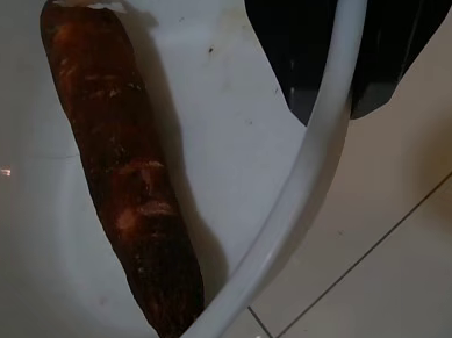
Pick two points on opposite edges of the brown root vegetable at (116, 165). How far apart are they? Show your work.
True span: about 2.3 cm
Endpoints: (86, 176), (162, 151)
Span in pixels = sqrt((162 - 86)^2 + (176 - 151)^2) = 80 px
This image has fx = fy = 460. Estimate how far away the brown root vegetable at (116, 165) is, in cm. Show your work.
Distance from the camera = focal length * true span / span in pixels = 460 * 2.3 / 80 = 13.2 cm
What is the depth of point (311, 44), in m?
0.073
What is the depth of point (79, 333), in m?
0.139
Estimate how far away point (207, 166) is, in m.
0.140
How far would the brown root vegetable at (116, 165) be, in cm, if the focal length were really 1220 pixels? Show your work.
Distance from the camera = focal length * true span / span in pixels = 1220 * 2.3 / 80 = 35.1 cm
